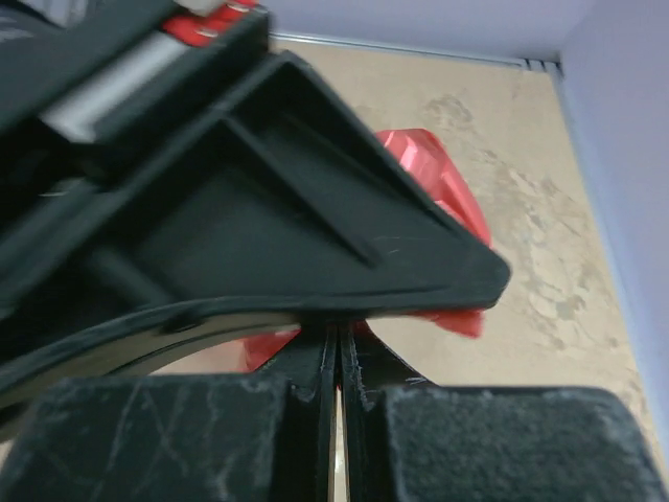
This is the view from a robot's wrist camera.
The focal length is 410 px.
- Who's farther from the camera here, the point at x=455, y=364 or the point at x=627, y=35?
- The point at x=627, y=35
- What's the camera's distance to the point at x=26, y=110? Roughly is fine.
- 7 centimetres
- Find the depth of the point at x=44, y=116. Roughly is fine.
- 7 centimetres
